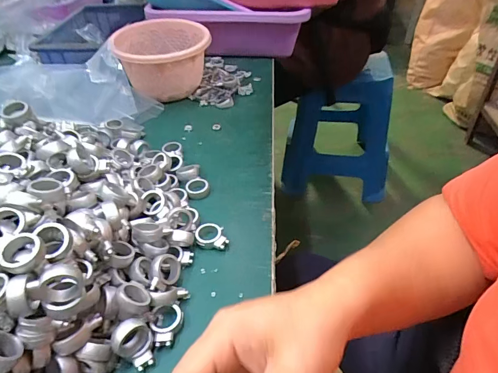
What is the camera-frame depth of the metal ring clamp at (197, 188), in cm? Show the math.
Edges: (185, 188), (210, 188)
Real size across the view ~ 2.9 cm
Size in the image = 210 - 185 = 25 px
Focal length ~ 360 px
Depth = focal length * real size / size in the image = 360 * 2.9 / 25 = 41.8 cm
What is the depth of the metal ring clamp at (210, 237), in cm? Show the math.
Edges: (195, 239), (228, 239)
Real size across the view ~ 3.3 cm
Size in the image = 228 - 195 = 33 px
Depth = focal length * real size / size in the image = 360 * 3.3 / 33 = 36.0 cm
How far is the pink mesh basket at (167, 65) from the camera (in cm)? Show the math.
Edges: (110, 41), (211, 41)
Real size across the view ~ 16.5 cm
Size in the image = 211 - 110 = 101 px
Depth = focal length * real size / size in the image = 360 * 16.5 / 101 = 58.8 cm
